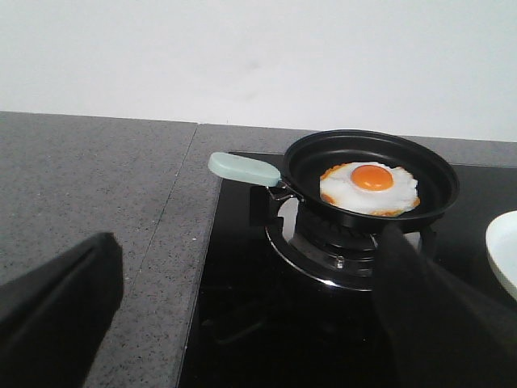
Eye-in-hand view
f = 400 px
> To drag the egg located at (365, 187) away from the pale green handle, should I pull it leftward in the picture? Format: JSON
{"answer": "no"}
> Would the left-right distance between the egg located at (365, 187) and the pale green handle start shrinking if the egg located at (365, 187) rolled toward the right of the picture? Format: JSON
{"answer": "no"}
